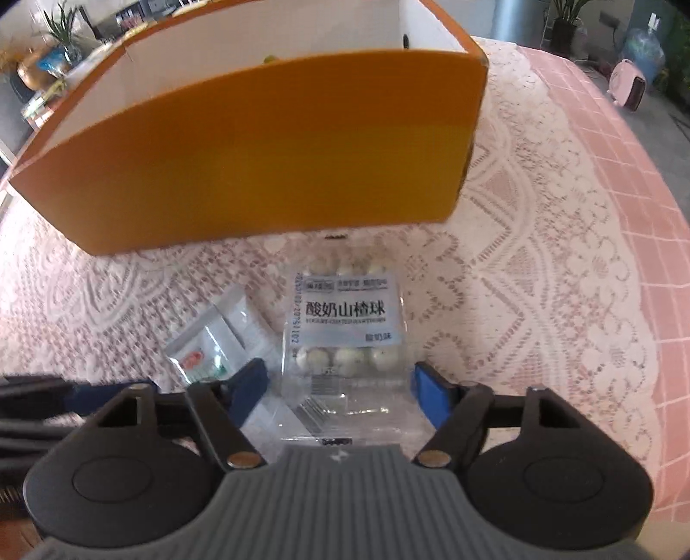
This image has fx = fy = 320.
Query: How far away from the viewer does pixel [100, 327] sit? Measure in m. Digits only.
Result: 0.197
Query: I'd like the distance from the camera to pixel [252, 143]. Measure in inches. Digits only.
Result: 5.4
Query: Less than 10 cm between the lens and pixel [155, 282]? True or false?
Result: false
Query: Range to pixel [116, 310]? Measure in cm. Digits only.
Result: 20.2
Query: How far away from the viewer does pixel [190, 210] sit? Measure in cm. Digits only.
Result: 18.0
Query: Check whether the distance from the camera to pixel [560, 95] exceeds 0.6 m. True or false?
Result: false
